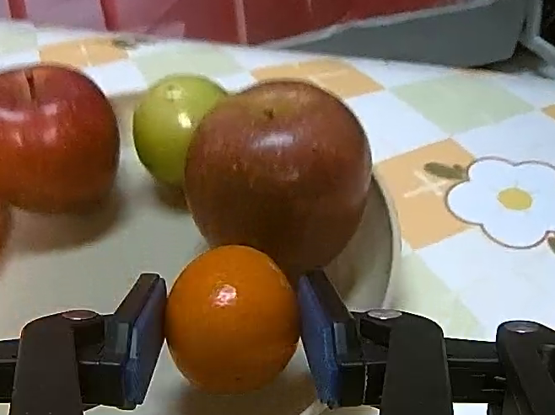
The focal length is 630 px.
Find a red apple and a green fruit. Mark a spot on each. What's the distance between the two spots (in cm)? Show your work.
Red apple: at (39, 130), depth ≈ 22.3 cm
Green fruit: at (169, 110), depth ≈ 23.9 cm
Offset across the image ≈ 4.7 cm
Depth offset = 23.9 − 22.3 = 1.6 cm
Total distance = √(offset across the image² + depth offset²) = √(4.7² + 1.6²) = 5.0 cm
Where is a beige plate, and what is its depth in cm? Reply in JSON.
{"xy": [57, 263], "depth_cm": 23.3}
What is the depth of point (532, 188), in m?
0.237
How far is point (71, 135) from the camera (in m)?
0.226
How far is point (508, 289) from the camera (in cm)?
19.6
